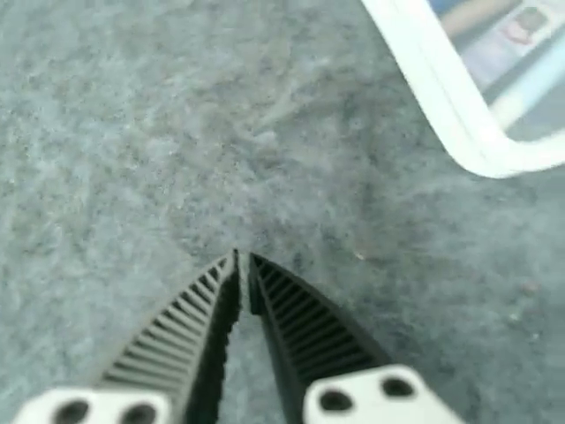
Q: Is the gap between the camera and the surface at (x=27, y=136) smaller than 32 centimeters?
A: Yes
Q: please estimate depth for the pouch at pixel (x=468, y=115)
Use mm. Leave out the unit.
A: 147
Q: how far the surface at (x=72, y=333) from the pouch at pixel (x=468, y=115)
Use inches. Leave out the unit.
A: 7.0
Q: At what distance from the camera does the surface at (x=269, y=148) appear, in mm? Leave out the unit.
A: 173
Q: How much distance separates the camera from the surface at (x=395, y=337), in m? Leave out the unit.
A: 0.151
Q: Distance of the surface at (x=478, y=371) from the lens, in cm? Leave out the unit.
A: 14.6
